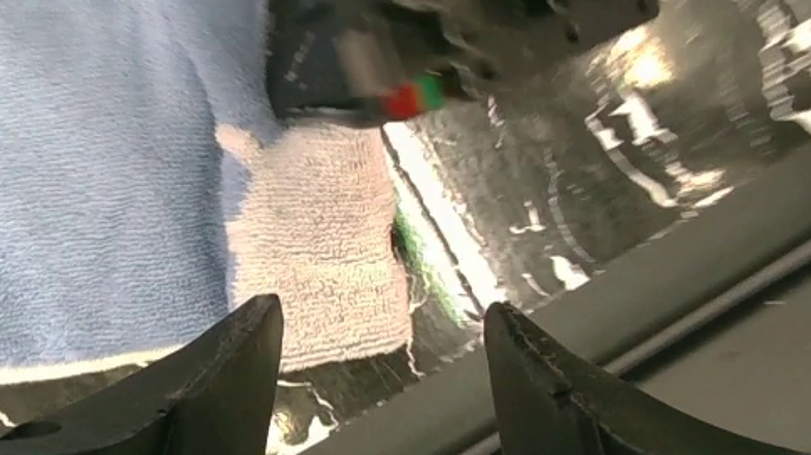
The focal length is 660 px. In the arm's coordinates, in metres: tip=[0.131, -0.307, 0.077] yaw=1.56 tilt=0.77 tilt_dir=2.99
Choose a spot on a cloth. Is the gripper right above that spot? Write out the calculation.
Cloth: at (81, 182)
Where the gripper would land: (360, 276)
Offset right in the image ≈ -0.084 m
Offset up in the image ≈ 0.029 m
Image right, in the arm's axes = (cos(yaw), sin(yaw)) = (cos(1.56), sin(1.56)) = (0.011, 1.000)
Image up, in the arm's axes = (-sin(yaw), cos(yaw)) = (-1.000, 0.011)
Move = offset right × image right + offset up × image up = -0.084 × (0.011, 1.000) + 0.029 × (-1.000, 0.011) = (-0.030, -0.084) m
Goal = tip + move = (0.131, -0.307) + (-0.030, -0.084) = (0.101, -0.391) m
Distance to move = √((-0.030)² + (-0.084)²) = 0.089 m
Lined up (within 0.02 m)? 0.089 ≥ 0.02, so no
